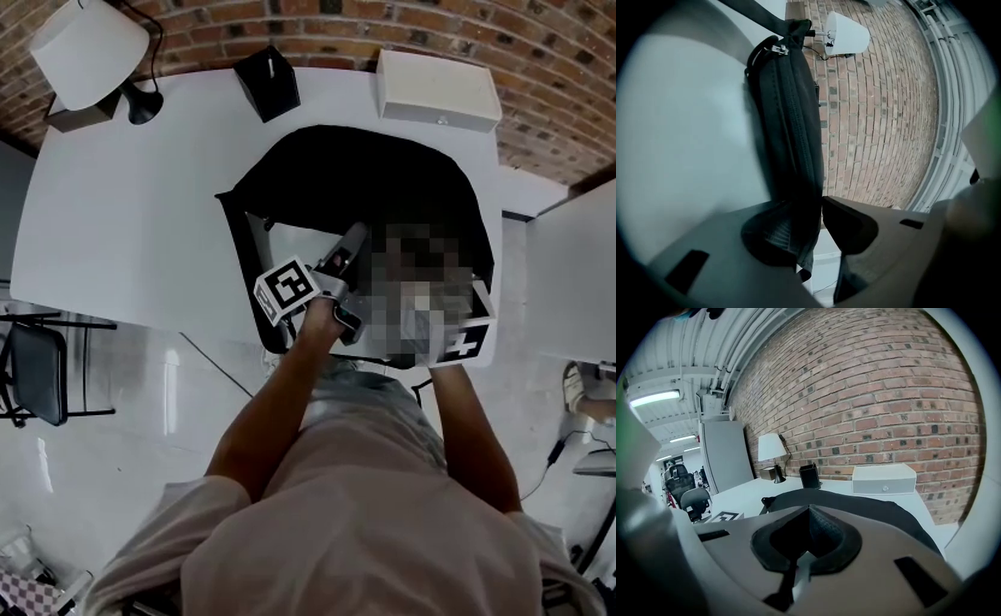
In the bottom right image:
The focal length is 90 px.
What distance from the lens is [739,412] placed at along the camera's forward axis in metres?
1.215

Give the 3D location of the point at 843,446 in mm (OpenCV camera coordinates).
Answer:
(190, -83, 482)

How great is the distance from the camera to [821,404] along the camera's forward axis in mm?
489

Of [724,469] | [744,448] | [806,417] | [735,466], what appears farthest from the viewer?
[744,448]

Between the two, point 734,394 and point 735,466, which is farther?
point 734,394

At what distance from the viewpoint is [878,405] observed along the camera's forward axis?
1.091ft

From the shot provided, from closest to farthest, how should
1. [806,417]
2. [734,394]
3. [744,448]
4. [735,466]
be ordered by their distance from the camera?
[806,417] → [735,466] → [744,448] → [734,394]

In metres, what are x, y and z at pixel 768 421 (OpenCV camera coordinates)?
(-0.394, -0.384, 0.795)

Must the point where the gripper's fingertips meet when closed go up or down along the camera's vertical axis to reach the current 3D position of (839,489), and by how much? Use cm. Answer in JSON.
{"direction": "down", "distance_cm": 8.5}

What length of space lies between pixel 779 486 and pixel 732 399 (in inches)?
85.44

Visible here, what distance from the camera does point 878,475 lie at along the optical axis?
0.299 metres

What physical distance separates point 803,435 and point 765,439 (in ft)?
0.857

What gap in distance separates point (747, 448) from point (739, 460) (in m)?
0.294

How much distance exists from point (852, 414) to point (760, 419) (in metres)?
0.899

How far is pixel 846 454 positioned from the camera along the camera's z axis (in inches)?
19.09

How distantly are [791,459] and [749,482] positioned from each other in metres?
0.502

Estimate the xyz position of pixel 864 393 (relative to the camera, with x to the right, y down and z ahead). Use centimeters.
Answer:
(27.2, -33.6, 35.1)

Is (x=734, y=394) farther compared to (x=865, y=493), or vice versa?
(x=734, y=394)

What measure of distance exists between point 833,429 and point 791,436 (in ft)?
1.060

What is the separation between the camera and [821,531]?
3.09 inches

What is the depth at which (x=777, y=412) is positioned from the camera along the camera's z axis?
0.707 meters

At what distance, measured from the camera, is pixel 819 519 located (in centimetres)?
8.1

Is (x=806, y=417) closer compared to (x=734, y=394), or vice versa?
(x=806, y=417)

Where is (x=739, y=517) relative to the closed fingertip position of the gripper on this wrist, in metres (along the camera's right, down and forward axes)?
(-0.119, 0.049, 0.017)

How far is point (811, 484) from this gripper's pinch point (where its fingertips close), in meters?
0.357

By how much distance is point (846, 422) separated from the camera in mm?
444

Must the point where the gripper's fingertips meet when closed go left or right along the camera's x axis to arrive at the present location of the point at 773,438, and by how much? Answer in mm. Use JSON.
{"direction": "left", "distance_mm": 243}
